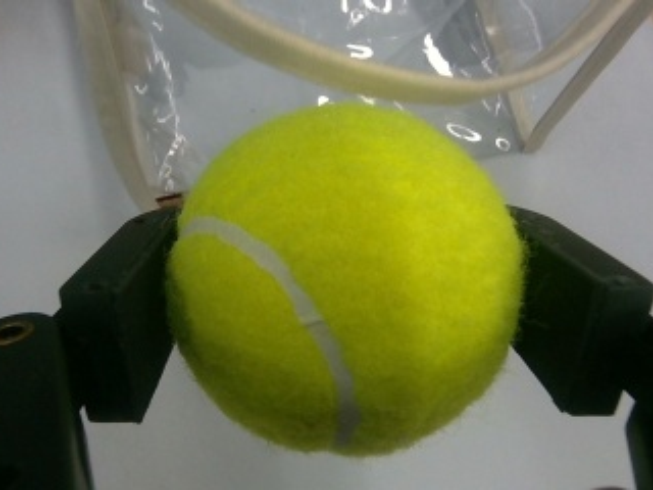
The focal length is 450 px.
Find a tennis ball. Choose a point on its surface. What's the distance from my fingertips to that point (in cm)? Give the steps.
Where the fingertips would meet: pixel (338, 270), depth: about 11.2 cm
Tennis ball: pixel (347, 256), depth: about 7.0 cm
Forward = object depth - fingertip depth = 7.0 - 11.2 = -4.2 cm
Right of the fingertips: about -0.2 cm
Down from the fingertips: about -0.5 cm
Straight-line distance = sqrt(forward^2 + right^2 + down^2) = sqrt((-4.2)^2 + (-0.2)^2 + (-0.5)^2) = 4.2 cm
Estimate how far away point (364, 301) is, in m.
0.07
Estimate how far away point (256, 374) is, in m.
0.07
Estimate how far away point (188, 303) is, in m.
0.08
